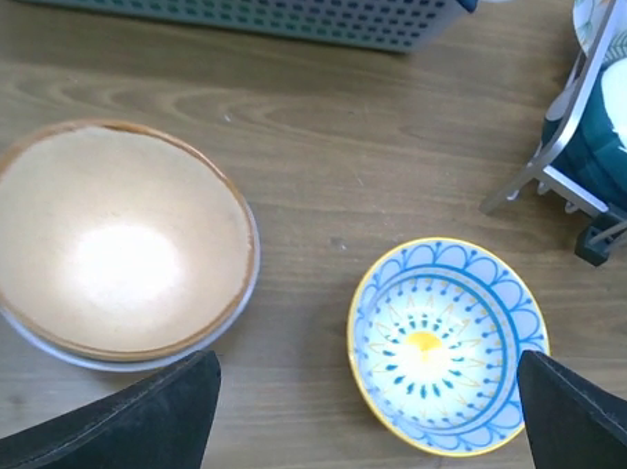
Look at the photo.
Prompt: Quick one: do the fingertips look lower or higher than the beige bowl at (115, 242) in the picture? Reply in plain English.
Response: The fingertips are lower in the picture.

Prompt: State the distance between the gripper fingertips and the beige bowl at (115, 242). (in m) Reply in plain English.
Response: Right now, the beige bowl at (115, 242) is 0.197 m from the gripper tips.

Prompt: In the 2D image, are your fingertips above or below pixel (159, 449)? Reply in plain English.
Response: In the 2D image, the fingertips are above pixel (159, 449).

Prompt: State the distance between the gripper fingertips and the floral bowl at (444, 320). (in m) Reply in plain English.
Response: Right now, the floral bowl at (444, 320) is 0.201 m from the gripper tips.

